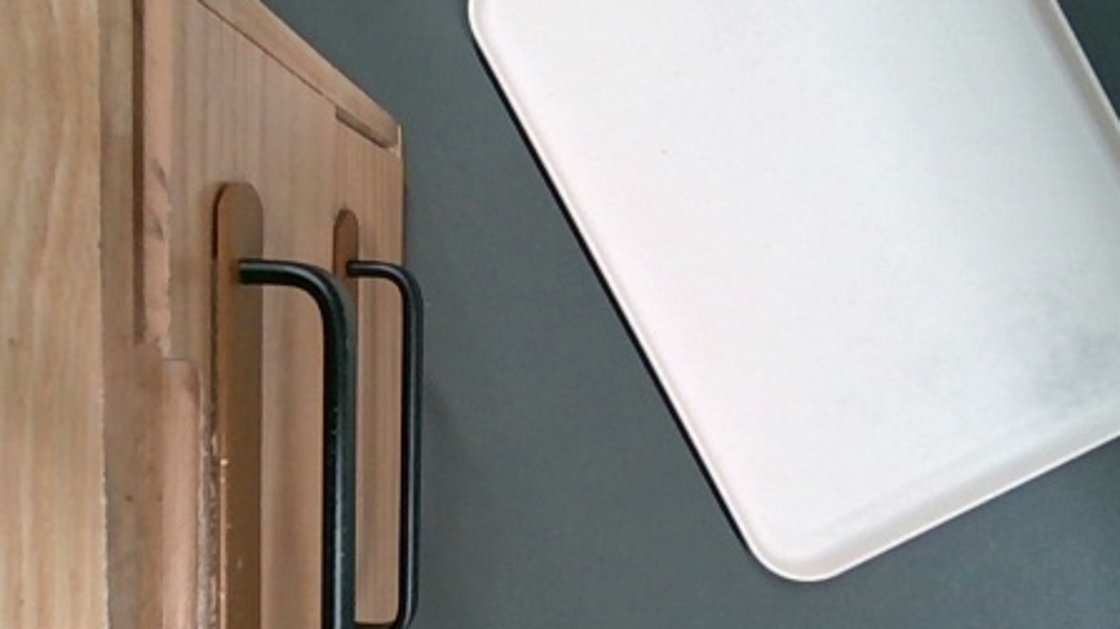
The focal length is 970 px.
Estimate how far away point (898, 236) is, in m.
0.512
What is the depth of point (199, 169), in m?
0.247
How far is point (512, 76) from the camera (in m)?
0.523
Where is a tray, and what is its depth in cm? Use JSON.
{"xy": [790, 66], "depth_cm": 51.0}
